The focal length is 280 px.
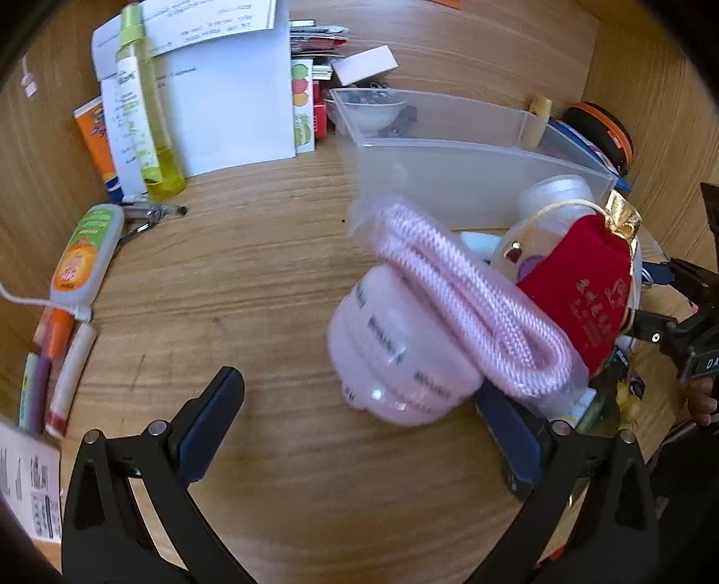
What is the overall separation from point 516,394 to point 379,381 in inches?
1.87

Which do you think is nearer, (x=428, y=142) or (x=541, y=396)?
(x=541, y=396)

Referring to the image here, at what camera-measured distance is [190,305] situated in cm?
14.8

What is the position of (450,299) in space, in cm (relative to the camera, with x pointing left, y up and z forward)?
(-2.9, -0.2, 8.8)

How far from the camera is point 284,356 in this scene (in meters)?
0.134

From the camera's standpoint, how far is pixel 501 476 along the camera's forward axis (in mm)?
98

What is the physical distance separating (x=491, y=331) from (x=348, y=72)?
31.2 centimetres

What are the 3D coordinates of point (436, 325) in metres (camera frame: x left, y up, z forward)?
(-0.025, -0.011, 0.089)

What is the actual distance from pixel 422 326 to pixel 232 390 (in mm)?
79

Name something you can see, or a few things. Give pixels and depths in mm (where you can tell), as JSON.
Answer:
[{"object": "small tube", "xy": [86, 252]}, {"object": "pink jar", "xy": [396, 360], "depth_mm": 89}, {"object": "yellow-green bottle", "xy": [148, 117]}, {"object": "bagged pink rope", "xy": [472, 301]}]

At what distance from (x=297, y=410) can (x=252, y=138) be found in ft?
0.851

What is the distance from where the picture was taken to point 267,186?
9.07 inches

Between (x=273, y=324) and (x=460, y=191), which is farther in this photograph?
(x=460, y=191)

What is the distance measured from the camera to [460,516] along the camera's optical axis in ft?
0.286

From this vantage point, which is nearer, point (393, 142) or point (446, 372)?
point (446, 372)

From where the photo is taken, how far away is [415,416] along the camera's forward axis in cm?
9.3

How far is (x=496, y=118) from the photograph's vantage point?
0.262 meters

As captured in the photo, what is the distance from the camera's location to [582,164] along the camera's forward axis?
0.653 ft
